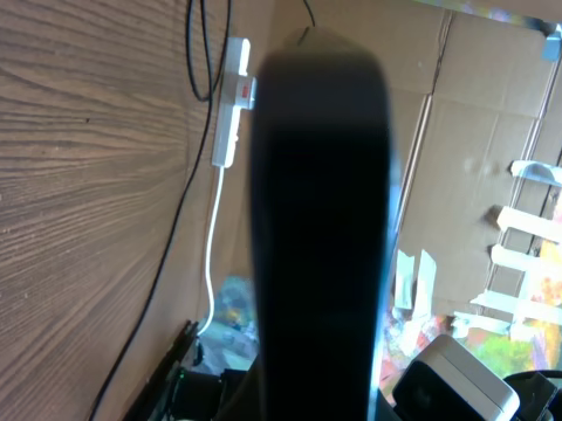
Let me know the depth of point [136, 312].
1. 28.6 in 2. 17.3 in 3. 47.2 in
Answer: 2.
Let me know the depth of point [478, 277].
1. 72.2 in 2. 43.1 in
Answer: 2.
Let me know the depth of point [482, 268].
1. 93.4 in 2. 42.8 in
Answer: 2.
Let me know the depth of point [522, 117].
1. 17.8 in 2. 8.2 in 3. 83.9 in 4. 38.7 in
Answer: 4.
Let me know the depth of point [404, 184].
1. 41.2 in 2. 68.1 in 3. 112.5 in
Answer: 1.
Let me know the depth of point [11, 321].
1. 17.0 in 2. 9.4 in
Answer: 2.
